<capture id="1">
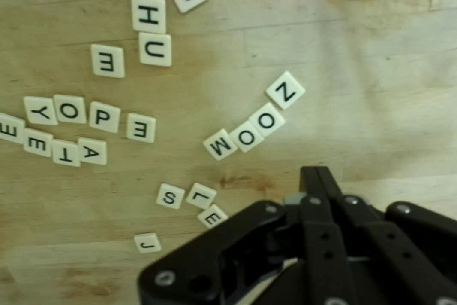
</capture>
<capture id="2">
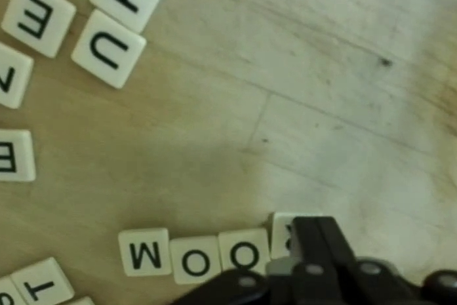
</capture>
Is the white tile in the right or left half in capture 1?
left
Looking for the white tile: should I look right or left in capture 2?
left
